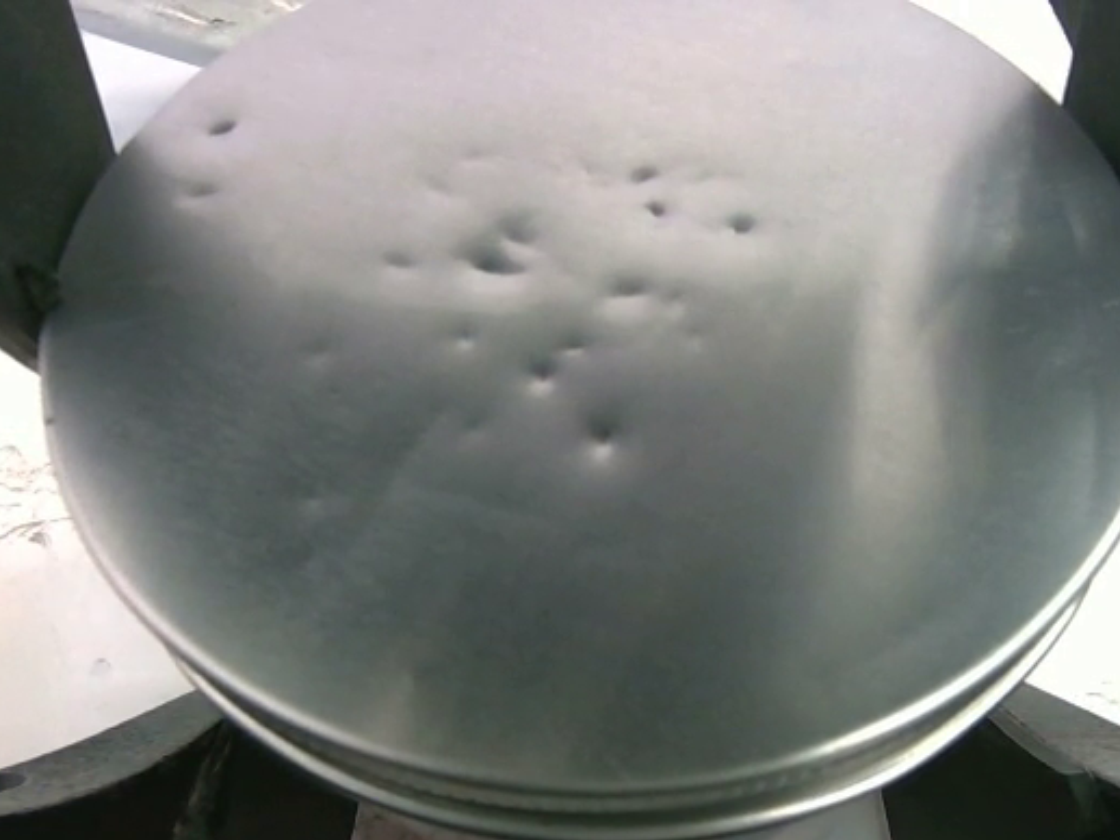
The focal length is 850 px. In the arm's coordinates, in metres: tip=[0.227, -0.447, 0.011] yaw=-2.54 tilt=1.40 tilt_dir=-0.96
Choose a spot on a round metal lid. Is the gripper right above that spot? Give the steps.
Round metal lid: pixel (601, 399)
Going straight down, the gripper lands at: (624, 628)
Error right in the image ≈ 0.003 m
Error up in the image ≈ -0.020 m, ignoring height (the point only appears above the landing spot because of the viewpoint)
Image right, in the arm's axes = (cos(yaw), sin(yaw)) = (cos(-2.54), sin(-2.54)) = (-0.824, -0.566)
Image up, in the arm's axes = (-sin(yaw), cos(yaw)) = (0.566, -0.824)
Move = error right · image right + error up · image up = 0.003 · (-0.824, -0.566) + (-0.020) · (0.566, -0.824) = (-0.014, 0.015) m
Target = tip + move = (0.227, -0.447) + (-0.014, 0.015) = (0.213, -0.432) m
Length of the move = √((-0.014)² + 0.015²) = 0.021 m
Lined up (within 0.02 m)? 0.021 ≥ 0.02, so no
